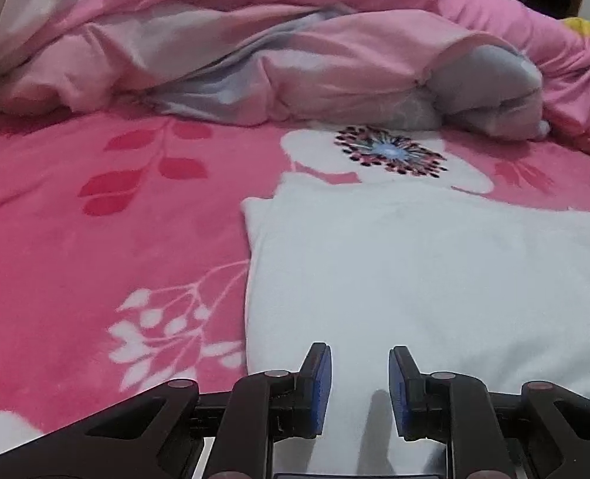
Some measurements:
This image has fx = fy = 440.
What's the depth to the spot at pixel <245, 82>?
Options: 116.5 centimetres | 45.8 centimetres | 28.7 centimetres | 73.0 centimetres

45.8 centimetres

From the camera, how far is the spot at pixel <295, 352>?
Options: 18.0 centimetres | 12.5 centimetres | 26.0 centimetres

18.0 centimetres

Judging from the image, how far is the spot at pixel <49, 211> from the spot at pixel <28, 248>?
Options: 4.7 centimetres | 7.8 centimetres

4.7 centimetres

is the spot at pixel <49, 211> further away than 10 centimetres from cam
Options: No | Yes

Yes

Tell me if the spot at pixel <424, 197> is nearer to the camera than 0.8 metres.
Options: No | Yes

Yes

